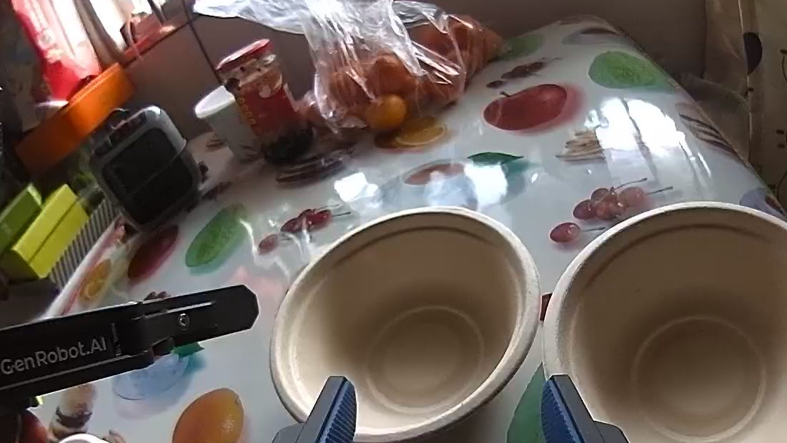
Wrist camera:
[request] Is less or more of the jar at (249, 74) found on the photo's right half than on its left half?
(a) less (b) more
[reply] (a) less
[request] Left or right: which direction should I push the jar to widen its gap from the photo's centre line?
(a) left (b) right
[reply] (a) left
